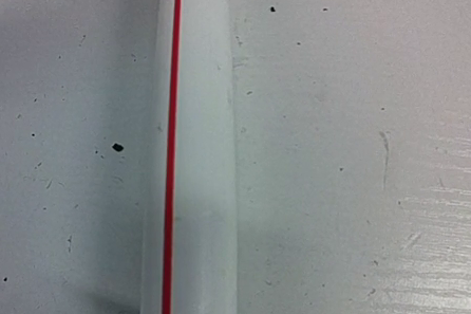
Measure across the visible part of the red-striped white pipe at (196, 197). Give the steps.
Actual size ≈ 2.4 cm
Edges: (149, 197), (234, 197)
Apparent size = 234 - 149 = 85 px
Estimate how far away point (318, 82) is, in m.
0.11
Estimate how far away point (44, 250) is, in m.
0.14
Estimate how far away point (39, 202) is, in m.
0.15
